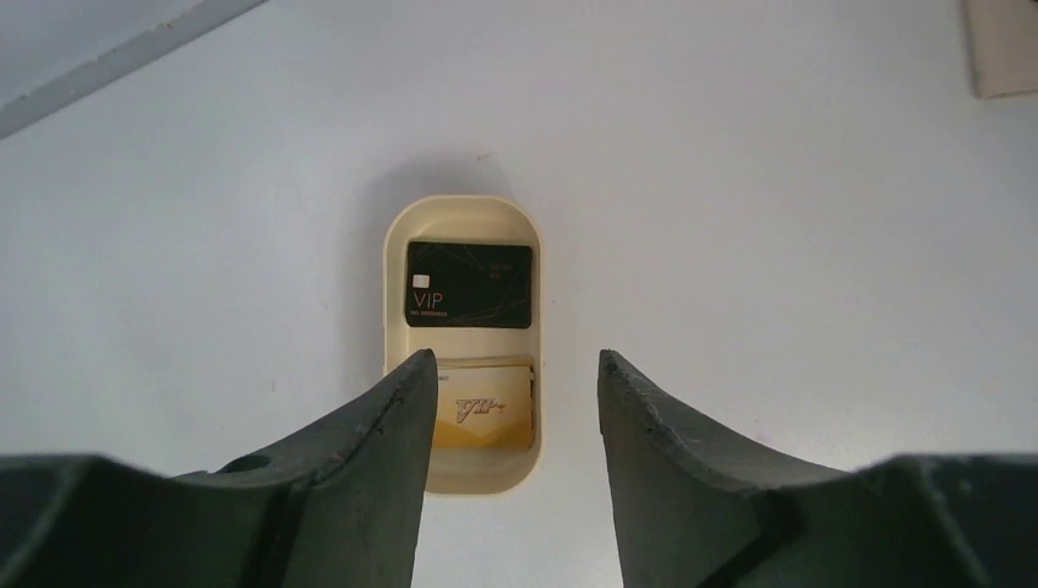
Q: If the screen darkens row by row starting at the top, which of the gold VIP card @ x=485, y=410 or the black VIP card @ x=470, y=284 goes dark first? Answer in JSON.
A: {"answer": "the black VIP card"}
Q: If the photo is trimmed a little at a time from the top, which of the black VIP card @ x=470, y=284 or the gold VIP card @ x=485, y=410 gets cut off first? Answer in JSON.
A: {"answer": "the black VIP card"}
